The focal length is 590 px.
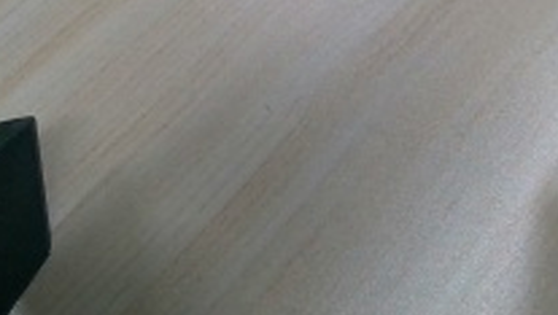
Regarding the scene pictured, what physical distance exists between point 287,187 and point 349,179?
11mm

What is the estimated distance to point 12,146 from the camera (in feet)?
0.248

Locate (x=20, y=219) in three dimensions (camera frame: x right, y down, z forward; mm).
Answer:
(-34, 8, 78)

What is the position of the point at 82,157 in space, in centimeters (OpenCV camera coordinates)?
(-3.5, 0.0, 10.4)

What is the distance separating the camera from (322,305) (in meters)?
0.095

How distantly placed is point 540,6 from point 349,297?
7.0 cm

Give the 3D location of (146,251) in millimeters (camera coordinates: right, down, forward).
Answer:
(-22, 15, 98)

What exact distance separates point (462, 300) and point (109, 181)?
0.062m

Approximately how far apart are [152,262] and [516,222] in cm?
6.1

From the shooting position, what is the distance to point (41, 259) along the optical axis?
0.304 feet

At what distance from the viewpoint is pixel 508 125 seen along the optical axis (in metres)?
0.107

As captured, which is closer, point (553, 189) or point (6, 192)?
point (6, 192)

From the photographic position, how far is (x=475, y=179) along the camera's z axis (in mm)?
103

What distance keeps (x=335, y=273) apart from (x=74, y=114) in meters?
0.055

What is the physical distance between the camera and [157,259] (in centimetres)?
9.8

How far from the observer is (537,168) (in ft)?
0.340

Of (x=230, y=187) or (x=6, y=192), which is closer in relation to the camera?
(x=6, y=192)

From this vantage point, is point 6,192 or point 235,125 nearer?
point 6,192

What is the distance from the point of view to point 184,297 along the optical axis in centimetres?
9.6

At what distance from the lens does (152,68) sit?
111 millimetres
